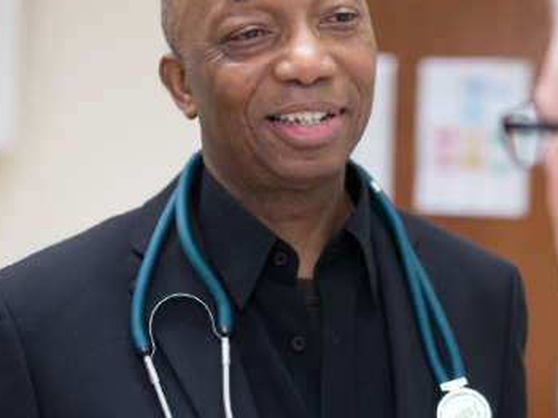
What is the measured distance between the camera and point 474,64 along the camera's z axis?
323 cm

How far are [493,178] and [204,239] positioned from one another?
1.99m

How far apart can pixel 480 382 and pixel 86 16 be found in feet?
6.45

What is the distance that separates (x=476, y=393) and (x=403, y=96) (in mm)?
2027

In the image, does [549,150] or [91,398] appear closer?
[549,150]

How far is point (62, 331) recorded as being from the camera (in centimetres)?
133

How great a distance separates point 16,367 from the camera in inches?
50.9

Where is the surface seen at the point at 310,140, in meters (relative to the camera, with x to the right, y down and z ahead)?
(0.04, -0.09, 1.35)

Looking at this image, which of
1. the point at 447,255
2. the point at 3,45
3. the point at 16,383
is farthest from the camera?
the point at 3,45

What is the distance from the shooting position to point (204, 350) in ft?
4.33

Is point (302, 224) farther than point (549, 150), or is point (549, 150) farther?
point (302, 224)

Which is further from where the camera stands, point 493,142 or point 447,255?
point 493,142

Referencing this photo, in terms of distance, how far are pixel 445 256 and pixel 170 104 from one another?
156cm

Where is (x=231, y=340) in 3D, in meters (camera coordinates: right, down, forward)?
(-0.06, 0.16, 1.33)

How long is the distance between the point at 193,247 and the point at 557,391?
2.17m

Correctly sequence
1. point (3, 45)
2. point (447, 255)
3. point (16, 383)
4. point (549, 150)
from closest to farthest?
point (549, 150) → point (16, 383) → point (447, 255) → point (3, 45)

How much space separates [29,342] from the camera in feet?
4.31

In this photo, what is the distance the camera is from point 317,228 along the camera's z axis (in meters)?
1.45

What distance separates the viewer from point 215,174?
1.45 metres

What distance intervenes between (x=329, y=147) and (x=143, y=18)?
5.69 ft

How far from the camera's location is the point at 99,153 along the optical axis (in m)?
3.04

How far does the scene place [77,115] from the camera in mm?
3074

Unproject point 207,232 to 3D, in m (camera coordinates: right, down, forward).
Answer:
(-0.09, 0.03, 1.40)
